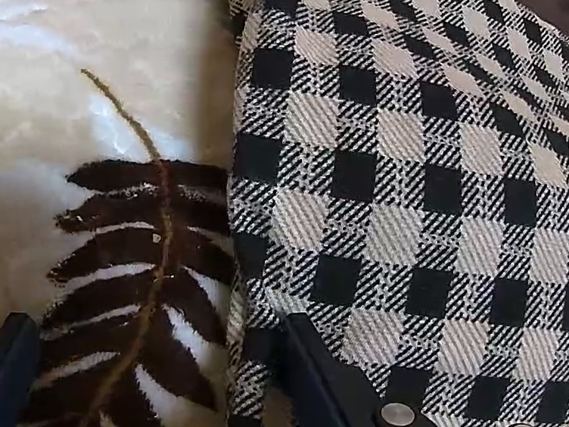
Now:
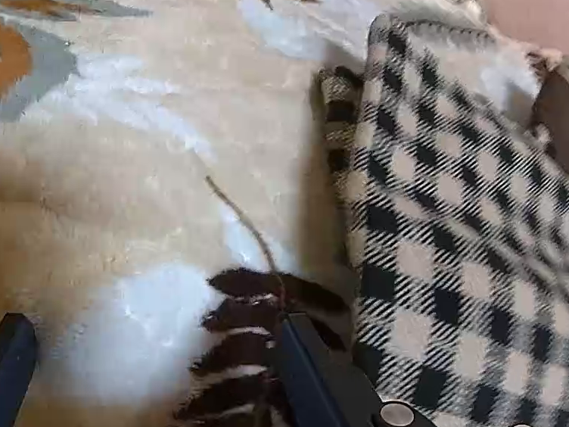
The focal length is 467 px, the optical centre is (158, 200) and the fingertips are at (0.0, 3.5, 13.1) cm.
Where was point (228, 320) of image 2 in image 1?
[95, 218]
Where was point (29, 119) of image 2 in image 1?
out of view
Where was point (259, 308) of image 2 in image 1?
[137, 201]
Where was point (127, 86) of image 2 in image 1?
out of view
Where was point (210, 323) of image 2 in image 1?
[70, 223]
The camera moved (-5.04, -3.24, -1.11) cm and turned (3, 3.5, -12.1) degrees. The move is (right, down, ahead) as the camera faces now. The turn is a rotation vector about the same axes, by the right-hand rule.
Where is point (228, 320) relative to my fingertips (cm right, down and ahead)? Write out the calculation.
Match in image 1: (95, 218)
Lens distortion: small
Corrected for the turn = (95, 218) rotated by (-3, -3.5, 12.1) degrees = (61, 226)
Parallax in x = 61 − 228 = -167 px
Pixels from centre = 61 − 158 = -97 px
Depth = (focal length × move right − pixels from centre × move ahead) / parallax = (467 × (-5.04) − (-97) × (-1.11)) / (-167) = (-2353.68 − 107.67) / (-167) = -2461.35 / (-167) = 14.7 cm
Right of the camera ≈ 2.3 cm
Down from the camera ≈ 3.9 cm
From the fingertips = (right, down, depth) − fingertips = (2.3, 3.9, 14.7) − (0.0, 3.5, 13.1) = (2.3, 0.4, 1.6) cm
Would closing now pinch that exact spot? maybe
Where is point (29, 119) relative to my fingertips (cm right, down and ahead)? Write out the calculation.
Match in image 1: out of view, so can't triangulate
Estimated depth ≈ 16.0 cm
Right of the camera ≈ -4.6 cm
Down from the camera ≈ -2.9 cm
From the fingertips = (right, down, depth) − fingertips = (-4.6, -2.9, 16.0) − (0.0, 3.5, 13.1) = (-4.6, -6.4, 2.9) cm
Would closing now pinch that exact spot? no
